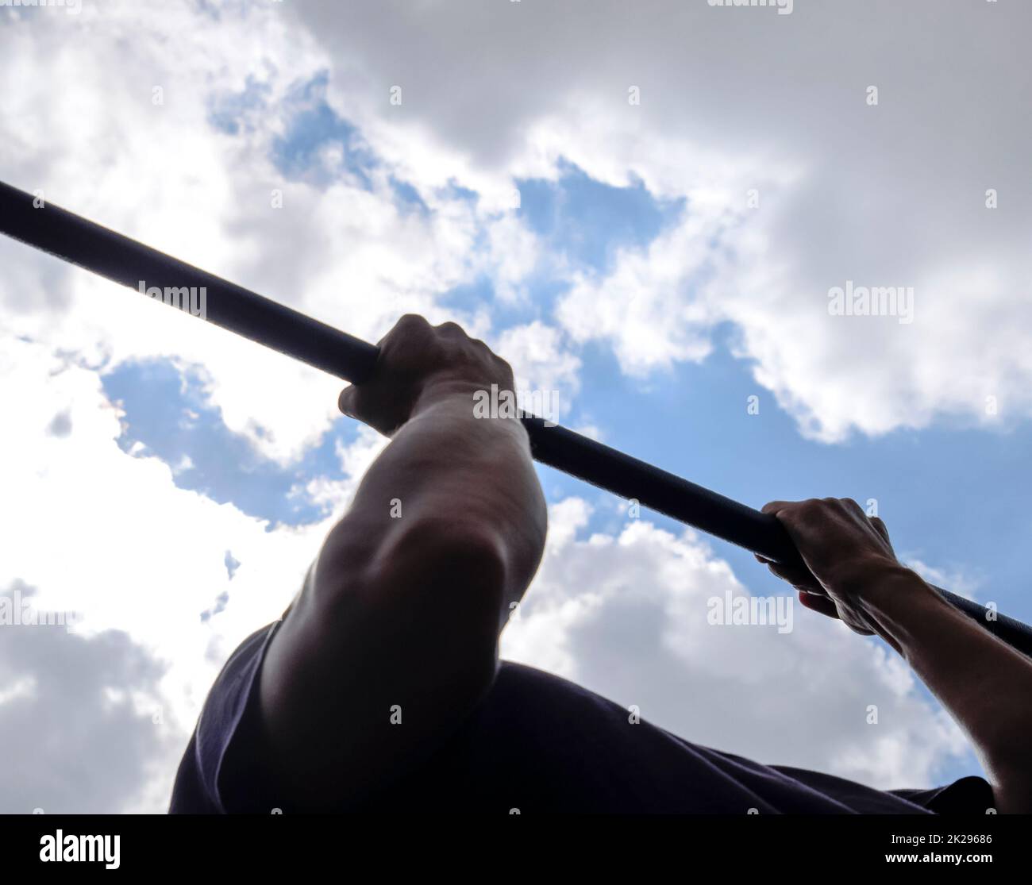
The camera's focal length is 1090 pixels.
Can you tell how far the dark purple t-shirt located at column 541, row 763 is from the camera?

65.7 centimetres.

